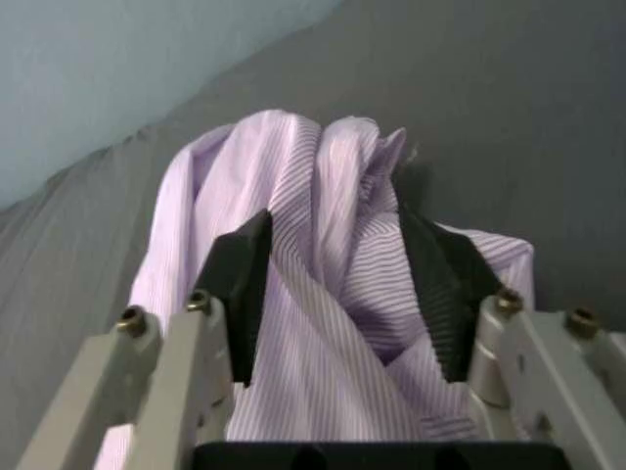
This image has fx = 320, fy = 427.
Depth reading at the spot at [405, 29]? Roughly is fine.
317mm
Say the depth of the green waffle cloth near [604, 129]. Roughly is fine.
green waffle cloth not visible
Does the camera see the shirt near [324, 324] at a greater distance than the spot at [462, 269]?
yes
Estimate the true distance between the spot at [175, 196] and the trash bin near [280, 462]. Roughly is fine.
trash bin not visible
